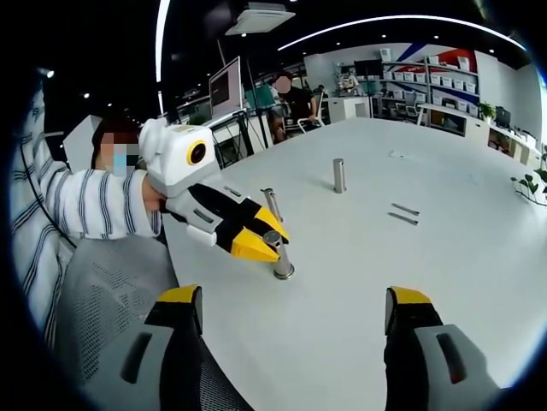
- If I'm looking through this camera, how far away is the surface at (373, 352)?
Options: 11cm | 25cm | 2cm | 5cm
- 11cm
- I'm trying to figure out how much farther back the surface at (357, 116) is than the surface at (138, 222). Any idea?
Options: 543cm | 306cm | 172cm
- 306cm
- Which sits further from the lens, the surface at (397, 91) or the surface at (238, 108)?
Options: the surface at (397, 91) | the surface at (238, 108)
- the surface at (397, 91)
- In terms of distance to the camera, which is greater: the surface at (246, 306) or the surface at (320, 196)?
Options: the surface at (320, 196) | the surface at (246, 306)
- the surface at (320, 196)
